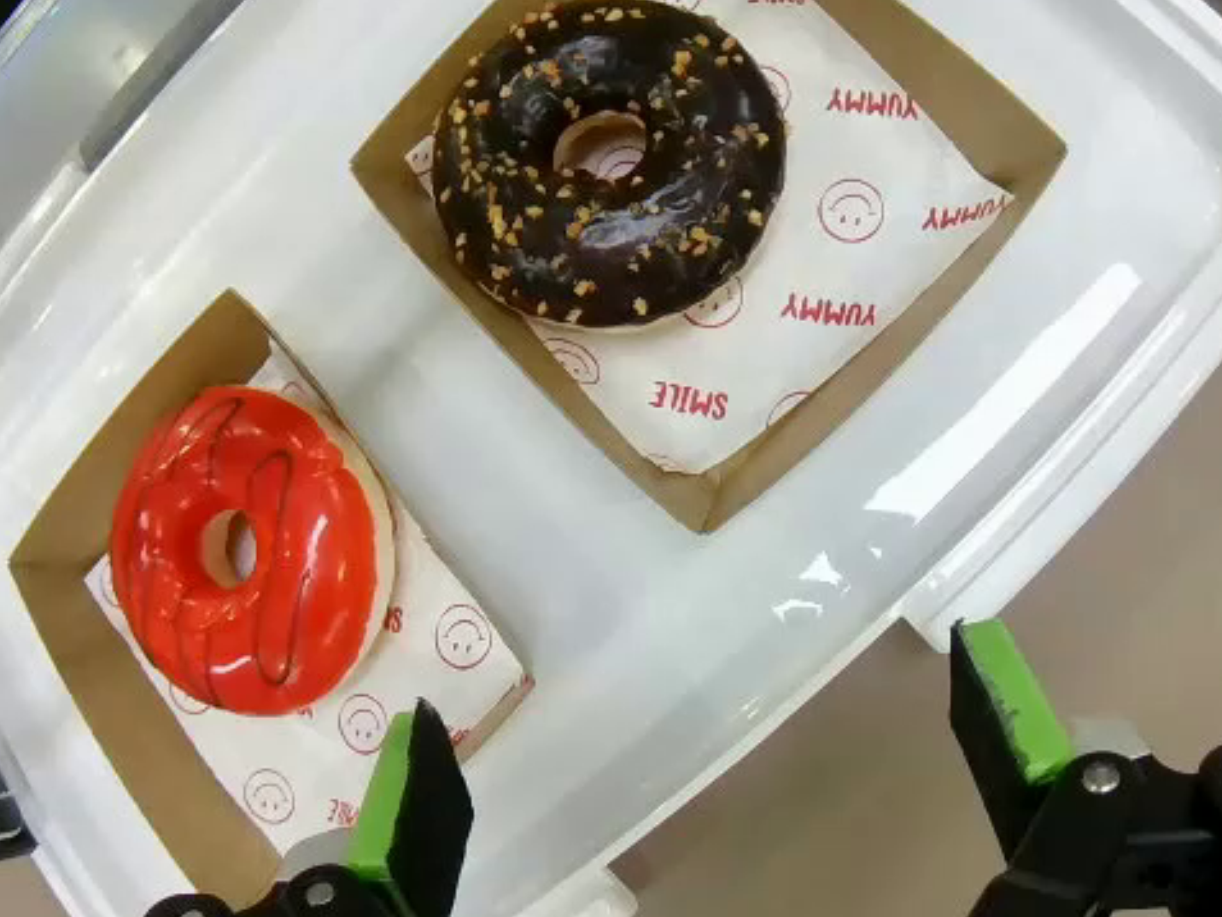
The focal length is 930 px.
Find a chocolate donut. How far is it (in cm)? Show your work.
Position in the image: (562, 244)
Opposite edges: (437, 145), (781, 179)
Span in pixels = √((781 - 437)² + (179 - 145)²) = 346 px
True span ≈ 8.7 cm
Distance = focal length × true span / span in pixels = 930 × 8.7 / 346 = 23.4 cm
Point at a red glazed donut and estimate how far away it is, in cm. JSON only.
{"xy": [260, 646], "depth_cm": 22.8}
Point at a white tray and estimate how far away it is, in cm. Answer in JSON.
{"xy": [675, 646], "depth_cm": 23.6}
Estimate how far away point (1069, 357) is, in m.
0.221
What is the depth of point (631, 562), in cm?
24.2
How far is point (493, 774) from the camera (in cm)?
24.2
